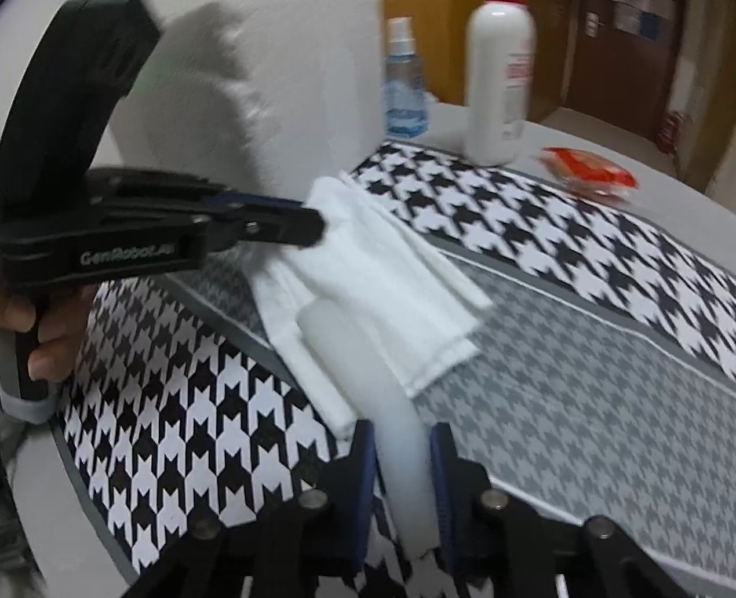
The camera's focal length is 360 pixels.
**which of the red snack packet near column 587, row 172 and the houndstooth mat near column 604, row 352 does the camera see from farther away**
red snack packet

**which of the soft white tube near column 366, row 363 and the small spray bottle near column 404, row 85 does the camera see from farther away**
small spray bottle

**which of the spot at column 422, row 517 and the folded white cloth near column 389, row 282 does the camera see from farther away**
folded white cloth near column 389, row 282

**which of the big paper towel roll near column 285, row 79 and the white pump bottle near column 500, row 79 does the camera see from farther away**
white pump bottle

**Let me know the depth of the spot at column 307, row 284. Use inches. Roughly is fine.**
7

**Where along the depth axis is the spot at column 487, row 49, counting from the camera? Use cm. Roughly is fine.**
20

